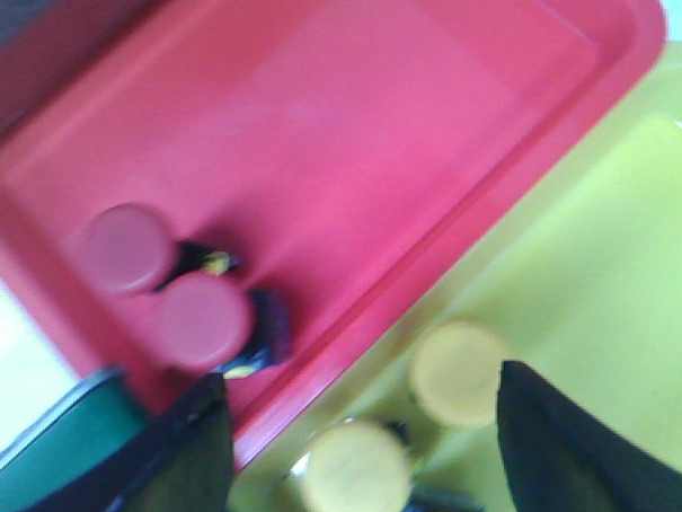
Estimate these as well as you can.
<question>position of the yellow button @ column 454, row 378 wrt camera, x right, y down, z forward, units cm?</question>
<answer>(3.5, 4.3, 20.0)</answer>
